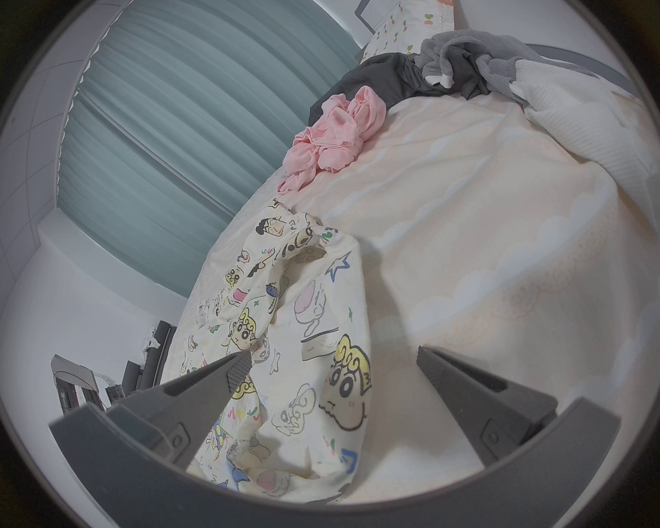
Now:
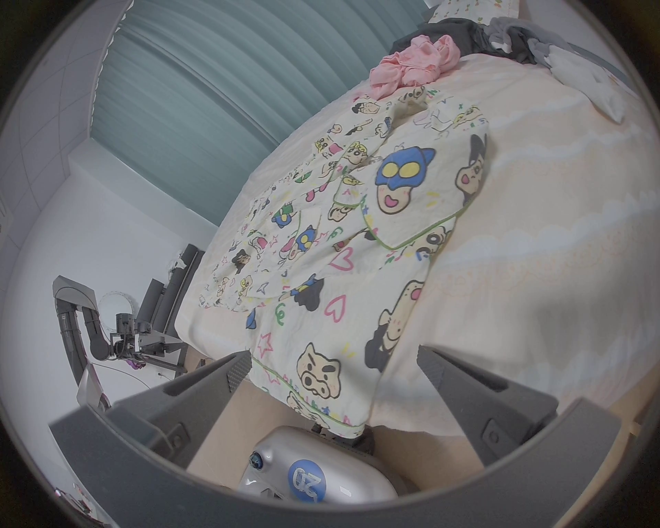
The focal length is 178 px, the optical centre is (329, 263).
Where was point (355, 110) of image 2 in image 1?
[259, 230]
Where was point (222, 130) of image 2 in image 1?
[177, 205]
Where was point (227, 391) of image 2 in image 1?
on the gripper
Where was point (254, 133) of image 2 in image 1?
[209, 206]
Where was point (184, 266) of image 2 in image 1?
[157, 345]
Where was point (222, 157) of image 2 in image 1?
[181, 232]
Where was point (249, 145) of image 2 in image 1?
[205, 219]
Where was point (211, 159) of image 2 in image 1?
[171, 235]
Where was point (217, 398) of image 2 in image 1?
on the gripper
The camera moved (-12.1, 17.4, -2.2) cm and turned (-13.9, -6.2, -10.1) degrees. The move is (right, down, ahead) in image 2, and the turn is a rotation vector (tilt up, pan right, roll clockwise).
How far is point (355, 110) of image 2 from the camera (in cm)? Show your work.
Same point in image 1: (259, 230)
Lens distortion: too large to triangulate
Estimated depth ≈ 29.3 cm
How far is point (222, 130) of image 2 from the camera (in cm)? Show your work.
Same point in image 1: (177, 205)
Lens distortion: too large to triangulate
Estimated depth ≈ 123.1 cm
